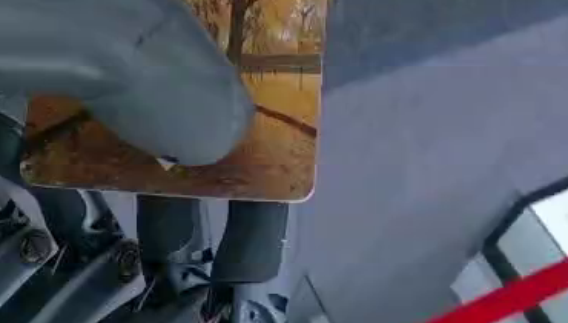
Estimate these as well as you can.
Q: Which is more close to camera, the surface at (x=355, y=311) or the surface at (x=338, y=160)? Tell me briefly.
A: Closer: the surface at (x=338, y=160)
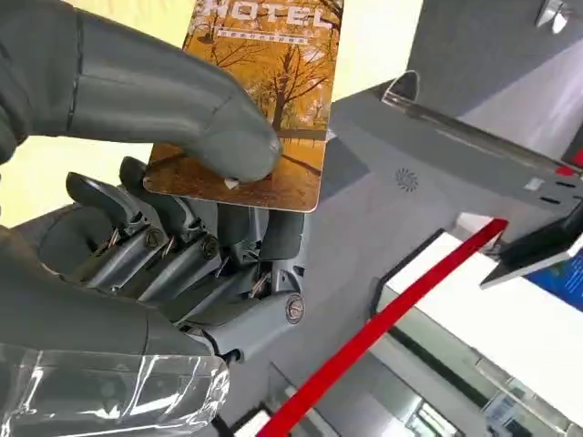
Q: Which is more close to camera, the surface at (x=389, y=134) or the surface at (x=570, y=84)? Tell me briefly.
A: Closer: the surface at (x=389, y=134)
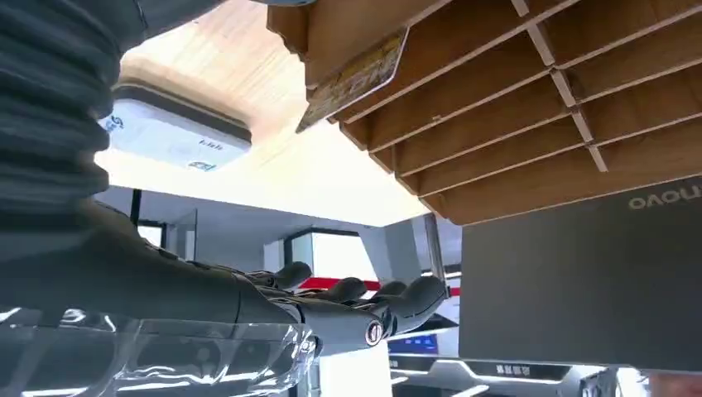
Q: Which is more close to camera, the surface at (x=391, y=263) or the surface at (x=487, y=250)? Tell me briefly.
A: Closer: the surface at (x=487, y=250)
